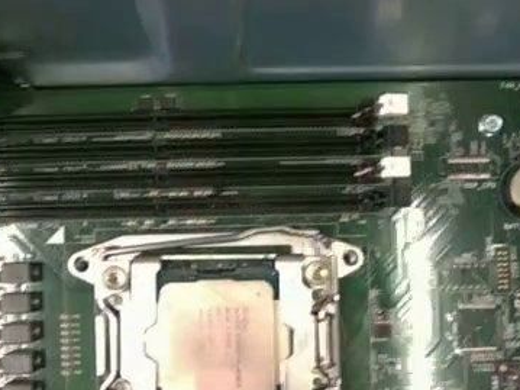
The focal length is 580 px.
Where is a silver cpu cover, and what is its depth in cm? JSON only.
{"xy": [217, 347], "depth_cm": 19.4}
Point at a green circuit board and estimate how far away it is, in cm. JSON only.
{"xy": [474, 300], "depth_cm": 20.3}
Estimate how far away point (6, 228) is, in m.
0.20
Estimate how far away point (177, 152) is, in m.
0.20
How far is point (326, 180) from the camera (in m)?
0.20
